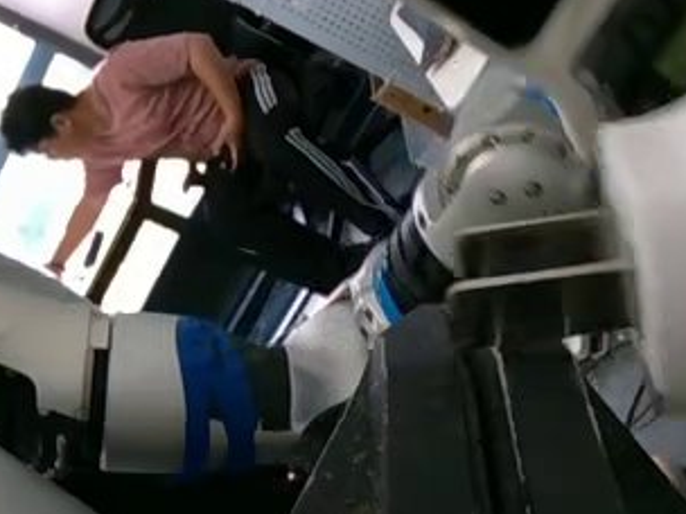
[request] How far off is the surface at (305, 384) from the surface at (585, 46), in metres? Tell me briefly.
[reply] Best guess: 0.222 meters.
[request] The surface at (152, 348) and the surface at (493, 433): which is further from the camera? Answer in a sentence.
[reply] The surface at (152, 348) is further.
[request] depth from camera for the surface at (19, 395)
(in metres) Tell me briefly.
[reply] Close to 0.338 meters.
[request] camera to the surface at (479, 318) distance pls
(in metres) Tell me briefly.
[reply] 0.080 meters, roughly.
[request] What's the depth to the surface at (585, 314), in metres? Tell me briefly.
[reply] About 0.076 meters.
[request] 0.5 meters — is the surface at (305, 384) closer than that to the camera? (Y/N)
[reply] Y.
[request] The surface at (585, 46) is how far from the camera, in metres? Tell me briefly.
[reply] About 0.184 meters.
